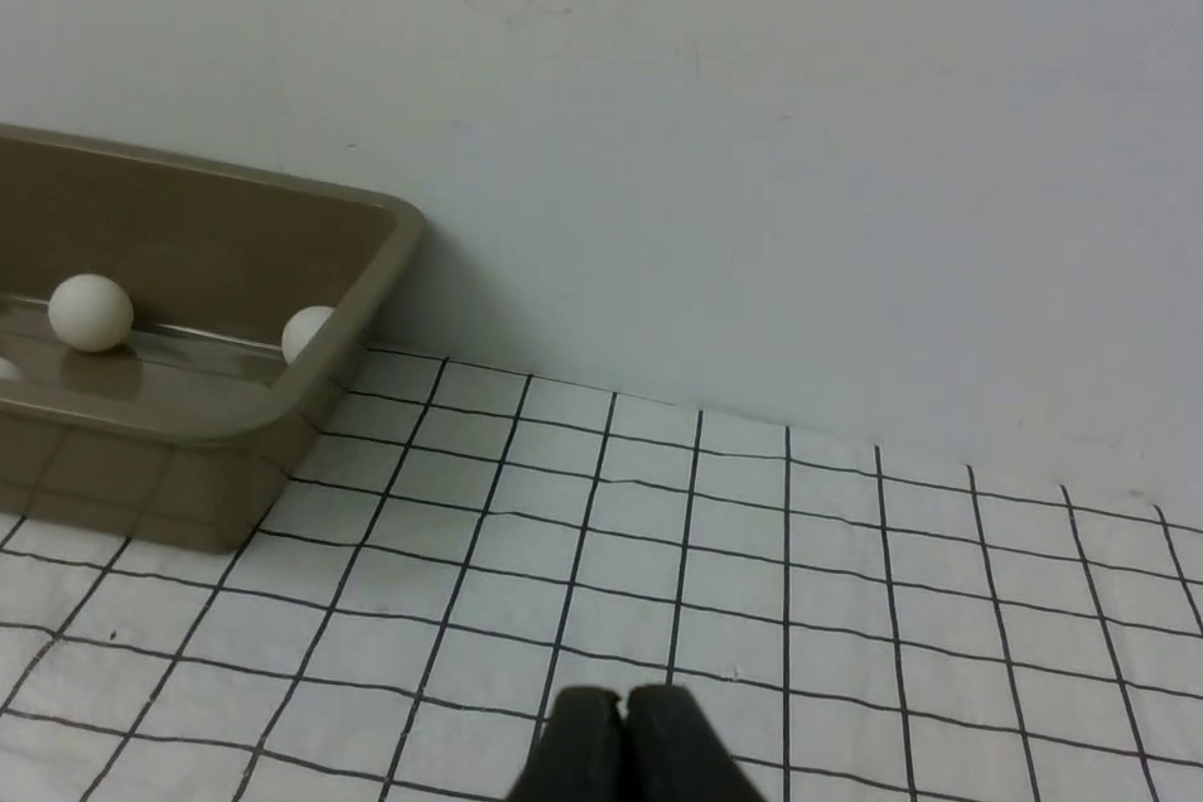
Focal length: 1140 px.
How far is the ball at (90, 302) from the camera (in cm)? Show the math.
Physical size ≈ 3.9 cm
Edges: (90, 274), (90, 351)
Size in pixels = 351 − 274 = 77 px
Distance from the camera = focal length × physical size / size in pixels = 1140 × 3.9 / 77 = 57.7 cm
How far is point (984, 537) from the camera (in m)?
0.56
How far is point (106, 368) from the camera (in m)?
0.60
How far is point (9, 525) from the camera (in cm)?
49.7
